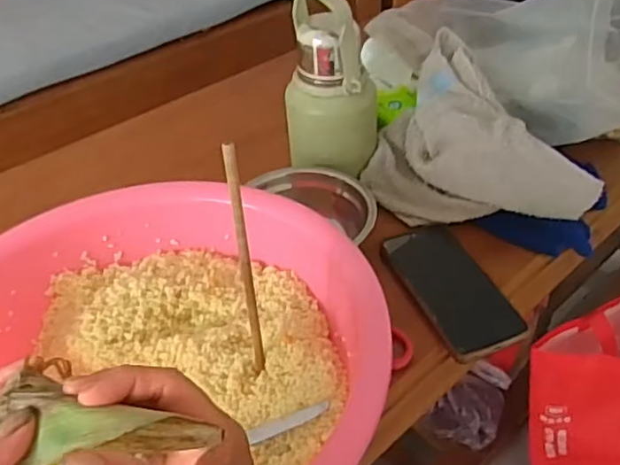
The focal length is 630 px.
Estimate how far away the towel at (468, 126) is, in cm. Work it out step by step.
Endpoints: (434, 36), (597, 201)
True size: about 26.3 cm
Size in the image = sqrt((597 - 434)^2 + (201 - 36)^2) = 232 px
Distance = focal length * true size / size in the image = 630 * 26.3 / 232 = 71.4 cm
